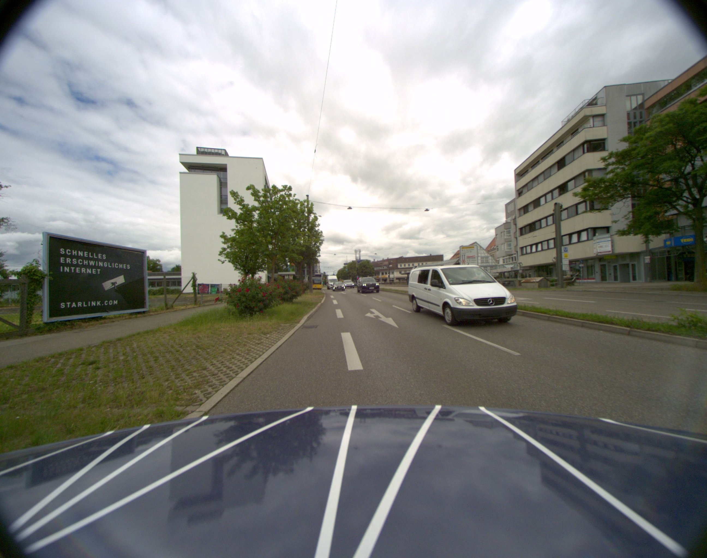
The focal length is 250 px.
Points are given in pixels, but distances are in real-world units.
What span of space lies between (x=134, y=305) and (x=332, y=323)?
888 centimetres

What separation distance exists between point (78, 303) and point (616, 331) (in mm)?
16025

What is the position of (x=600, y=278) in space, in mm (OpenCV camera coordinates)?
(33234, -442, 33608)

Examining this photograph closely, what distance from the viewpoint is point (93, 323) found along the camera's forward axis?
30.2ft

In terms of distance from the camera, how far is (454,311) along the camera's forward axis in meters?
7.47

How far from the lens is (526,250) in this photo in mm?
48295

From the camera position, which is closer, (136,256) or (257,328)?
(257,328)

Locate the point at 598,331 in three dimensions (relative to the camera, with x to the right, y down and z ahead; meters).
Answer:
(5.87, 1.20, 5.98)

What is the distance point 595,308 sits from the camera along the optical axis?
11.3 metres

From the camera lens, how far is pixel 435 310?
847 cm

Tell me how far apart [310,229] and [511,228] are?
49401 mm

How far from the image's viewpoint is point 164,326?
942cm

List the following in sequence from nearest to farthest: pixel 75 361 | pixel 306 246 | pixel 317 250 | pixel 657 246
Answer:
pixel 75 361, pixel 306 246, pixel 317 250, pixel 657 246

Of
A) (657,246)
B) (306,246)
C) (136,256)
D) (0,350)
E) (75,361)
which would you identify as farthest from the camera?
(657,246)

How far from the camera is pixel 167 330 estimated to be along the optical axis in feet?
26.6

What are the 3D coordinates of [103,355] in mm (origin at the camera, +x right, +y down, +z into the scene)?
(-5864, 1718, 5792)

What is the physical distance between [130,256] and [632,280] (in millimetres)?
46297

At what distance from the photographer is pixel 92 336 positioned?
784 cm

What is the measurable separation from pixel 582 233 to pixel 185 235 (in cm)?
6181

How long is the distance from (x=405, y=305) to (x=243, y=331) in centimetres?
900

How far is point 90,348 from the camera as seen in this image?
21.1 ft

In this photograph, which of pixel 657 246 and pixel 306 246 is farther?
pixel 657 246

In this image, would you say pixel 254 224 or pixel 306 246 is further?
pixel 306 246
